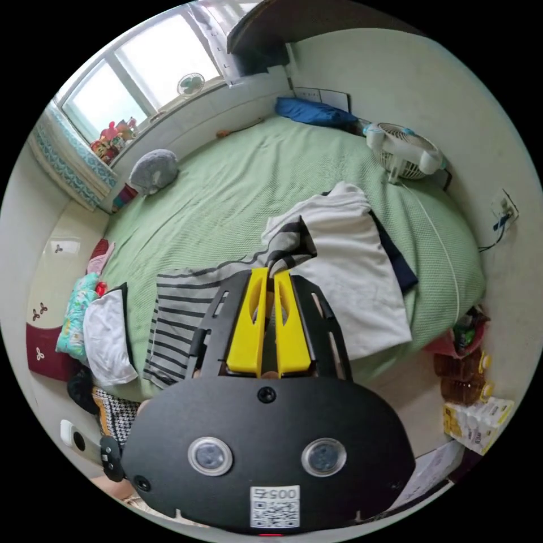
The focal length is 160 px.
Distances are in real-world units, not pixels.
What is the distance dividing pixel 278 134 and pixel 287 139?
5.09 inches

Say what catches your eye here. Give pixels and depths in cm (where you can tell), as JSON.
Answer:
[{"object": "small fan", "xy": [404, 150]}, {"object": "striped shirt", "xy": [291, 242]}, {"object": "white garment", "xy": [357, 272], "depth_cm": 30.3}, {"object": "blue pillow", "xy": [314, 112]}, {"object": "grey plush", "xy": [153, 169], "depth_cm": 76.0}]

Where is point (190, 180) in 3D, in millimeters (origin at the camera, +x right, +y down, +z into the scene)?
(-518, -588, 807)

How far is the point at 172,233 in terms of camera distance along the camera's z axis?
60.5cm

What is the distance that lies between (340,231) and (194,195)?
742mm

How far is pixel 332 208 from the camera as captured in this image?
31.9 cm

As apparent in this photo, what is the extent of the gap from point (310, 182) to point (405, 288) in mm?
437

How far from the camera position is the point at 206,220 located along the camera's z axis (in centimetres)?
55.3

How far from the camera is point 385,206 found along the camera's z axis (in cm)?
35.9

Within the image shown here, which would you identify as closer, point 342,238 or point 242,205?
point 342,238

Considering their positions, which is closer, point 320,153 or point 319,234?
point 319,234

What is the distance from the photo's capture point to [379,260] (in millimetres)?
291

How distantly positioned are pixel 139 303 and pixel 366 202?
2.779 feet

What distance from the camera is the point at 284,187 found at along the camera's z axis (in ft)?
1.674

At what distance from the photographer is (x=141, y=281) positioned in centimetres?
56.3

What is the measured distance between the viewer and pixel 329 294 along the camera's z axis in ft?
0.963

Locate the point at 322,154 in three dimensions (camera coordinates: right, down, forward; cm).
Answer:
(20.1, -49.6, 52.5)

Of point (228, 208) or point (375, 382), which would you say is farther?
point (228, 208)
